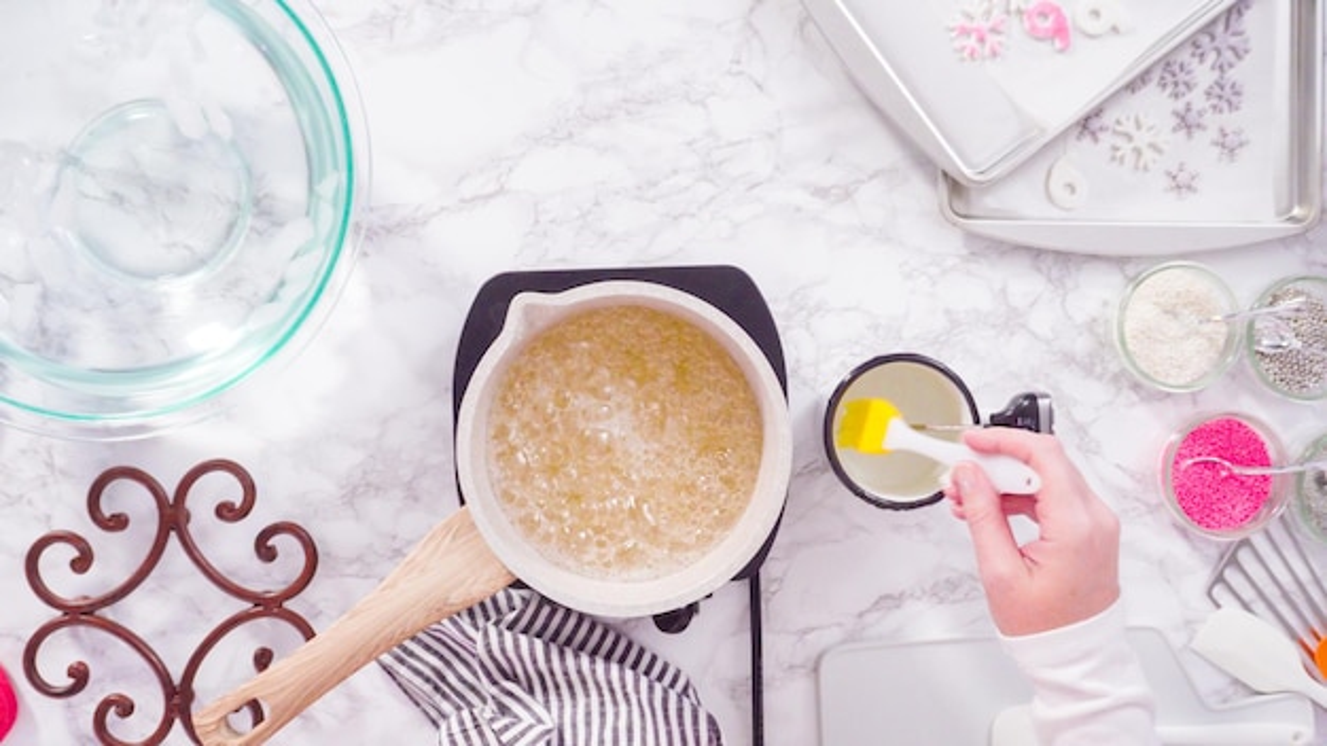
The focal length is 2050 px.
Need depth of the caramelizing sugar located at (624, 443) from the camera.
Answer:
I'd estimate 97.7cm.
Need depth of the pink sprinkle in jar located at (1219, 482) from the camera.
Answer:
I'd estimate 105.4cm.
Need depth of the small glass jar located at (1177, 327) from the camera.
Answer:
I'd estimate 104.7cm.
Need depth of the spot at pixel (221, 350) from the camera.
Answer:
I'd estimate 99.1cm.
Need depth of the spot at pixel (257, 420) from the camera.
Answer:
I'd estimate 102.9cm.
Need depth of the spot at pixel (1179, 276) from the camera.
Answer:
I'd estimate 104.7cm.
